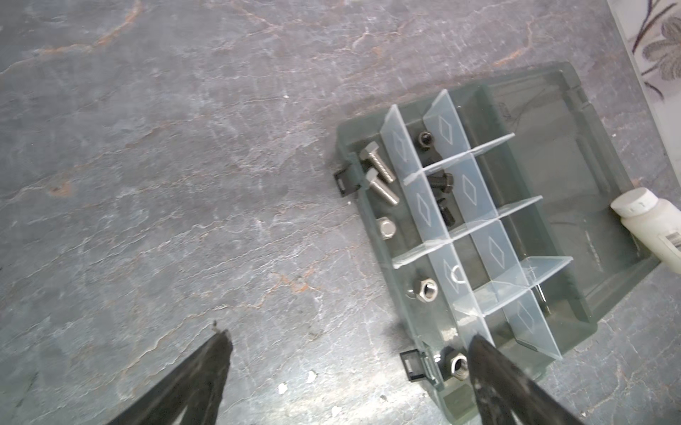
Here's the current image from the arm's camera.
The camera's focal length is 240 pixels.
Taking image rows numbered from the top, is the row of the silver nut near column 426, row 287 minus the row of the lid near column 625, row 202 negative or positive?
Positive.
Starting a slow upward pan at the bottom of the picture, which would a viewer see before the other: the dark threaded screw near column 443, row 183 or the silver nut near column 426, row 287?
The silver nut.
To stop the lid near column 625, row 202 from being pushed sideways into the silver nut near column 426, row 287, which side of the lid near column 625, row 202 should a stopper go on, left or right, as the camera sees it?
Left.
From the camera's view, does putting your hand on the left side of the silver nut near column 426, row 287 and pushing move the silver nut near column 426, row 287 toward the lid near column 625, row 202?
Yes.
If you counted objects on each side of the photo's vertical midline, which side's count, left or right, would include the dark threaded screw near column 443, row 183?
Right.
